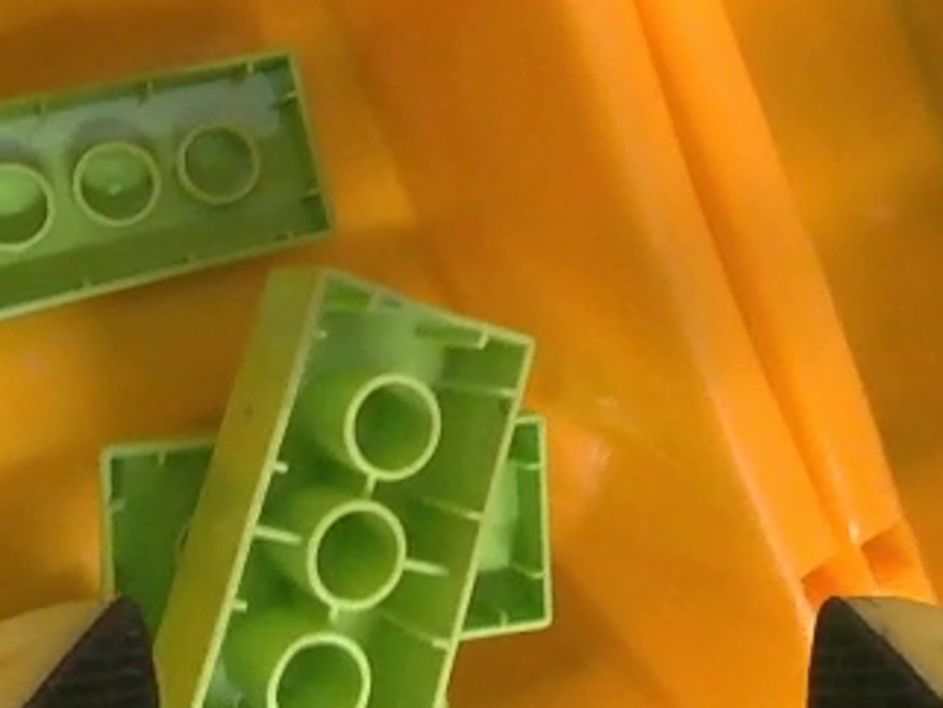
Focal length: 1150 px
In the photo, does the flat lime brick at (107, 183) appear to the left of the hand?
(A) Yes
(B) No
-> (A)
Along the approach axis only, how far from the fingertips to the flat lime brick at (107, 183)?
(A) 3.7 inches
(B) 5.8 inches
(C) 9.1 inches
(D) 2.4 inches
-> (A)
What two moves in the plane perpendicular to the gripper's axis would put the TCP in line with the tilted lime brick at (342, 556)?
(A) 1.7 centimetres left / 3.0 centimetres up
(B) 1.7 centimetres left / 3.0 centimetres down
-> (B)
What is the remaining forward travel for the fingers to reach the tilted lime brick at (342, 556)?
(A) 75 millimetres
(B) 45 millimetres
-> (B)
